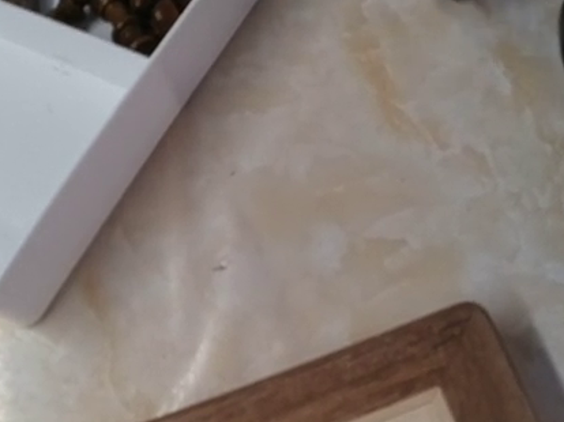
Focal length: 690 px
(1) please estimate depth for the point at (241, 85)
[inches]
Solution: 10.6
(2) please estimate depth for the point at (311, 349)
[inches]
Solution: 8.8
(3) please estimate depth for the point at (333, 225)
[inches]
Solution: 9.5
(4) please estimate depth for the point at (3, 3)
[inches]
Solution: 10.3
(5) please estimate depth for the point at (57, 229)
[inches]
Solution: 8.8
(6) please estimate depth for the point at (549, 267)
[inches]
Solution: 8.8
